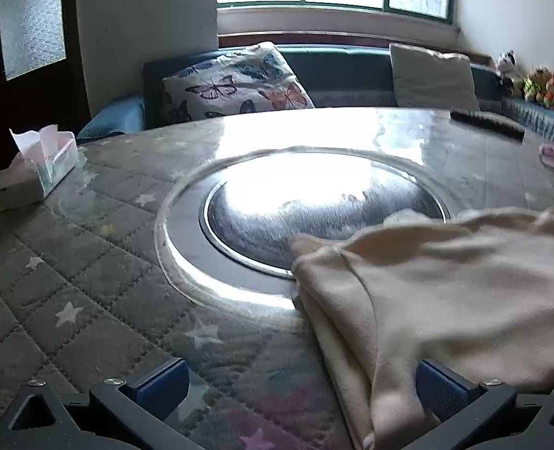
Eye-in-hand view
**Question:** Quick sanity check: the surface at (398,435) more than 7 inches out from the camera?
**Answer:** No

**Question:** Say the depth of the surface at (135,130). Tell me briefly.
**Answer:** 51.9 inches or so.

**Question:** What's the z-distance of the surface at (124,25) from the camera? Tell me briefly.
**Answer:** Around 62.9 inches.

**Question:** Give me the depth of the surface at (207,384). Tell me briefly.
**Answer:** Estimated at 6.7 inches.

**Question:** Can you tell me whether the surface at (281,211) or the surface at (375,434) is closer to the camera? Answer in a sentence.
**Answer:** The surface at (375,434) sits closer.

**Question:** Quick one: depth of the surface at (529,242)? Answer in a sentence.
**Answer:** I'd say 9.3 inches.

